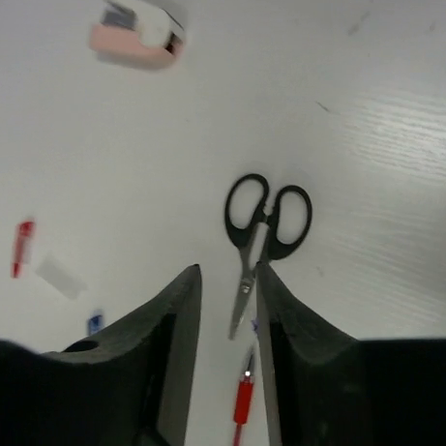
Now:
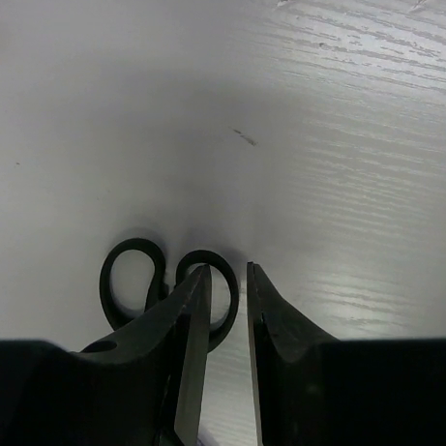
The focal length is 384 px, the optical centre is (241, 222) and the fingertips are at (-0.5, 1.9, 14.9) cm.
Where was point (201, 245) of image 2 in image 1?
[292, 181]
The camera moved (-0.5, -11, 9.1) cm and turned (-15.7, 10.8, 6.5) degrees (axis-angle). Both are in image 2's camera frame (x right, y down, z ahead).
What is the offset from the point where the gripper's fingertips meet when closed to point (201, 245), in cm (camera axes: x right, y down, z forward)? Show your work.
Match in image 1: (292, 181)
Lens distortion: small
With the camera's turn undone = (292, 181) rotated by (15.7, -10.8, -6.5) degrees = (208, 67)
Shift in y = 67 - 245 = -178 px
Pixels from centre = 67 - 222 = -155 px
Depth = (focal length * move down - pixels from centre * move ahead) / shift = (384 * (-11) - (-155) * 9.1) / (-178) = (-4224 - (-1410.5)) / (-178) = -2813.5 / (-178) = 15.8 cm
Right of the camera = (x - centre x) * depth / focal length = (201 - 241) * 15.8 / 384 = -1.6 cm
Down from the camera = (y - centre y) * depth / focal length = (245 - 222) * 15.8 / 384 = 0.9 cm
From the fingertips = (right, down, depth) - fingertips = (-1.6, 0.9, 15.8) - (-0.5, 1.9, 14.9) = (-1.1, -1.0, 0.9) cm
Is that point where the fingertips would close? maybe
